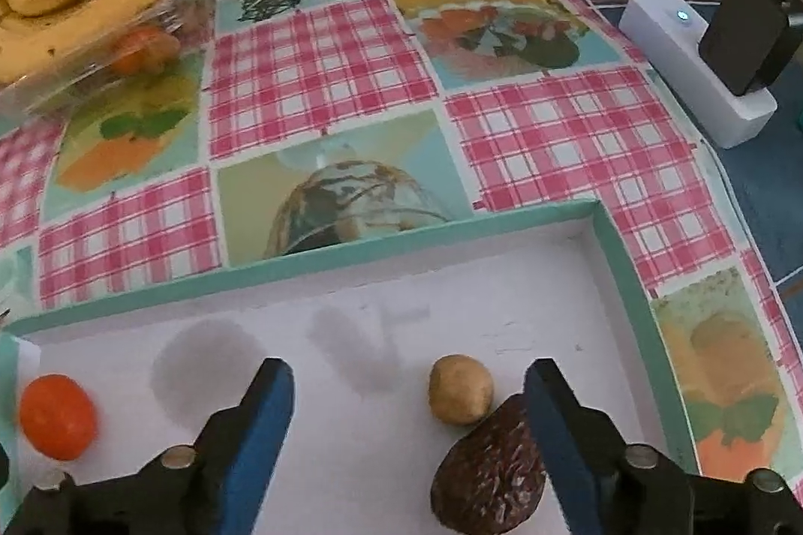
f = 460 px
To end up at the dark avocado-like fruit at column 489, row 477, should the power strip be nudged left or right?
Left
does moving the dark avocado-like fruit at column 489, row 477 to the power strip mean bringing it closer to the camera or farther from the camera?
Farther
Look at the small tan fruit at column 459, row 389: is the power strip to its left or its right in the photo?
Right
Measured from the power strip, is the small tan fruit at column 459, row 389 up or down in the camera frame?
Down
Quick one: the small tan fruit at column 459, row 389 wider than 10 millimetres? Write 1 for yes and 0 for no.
1
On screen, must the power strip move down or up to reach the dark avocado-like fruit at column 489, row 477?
Down
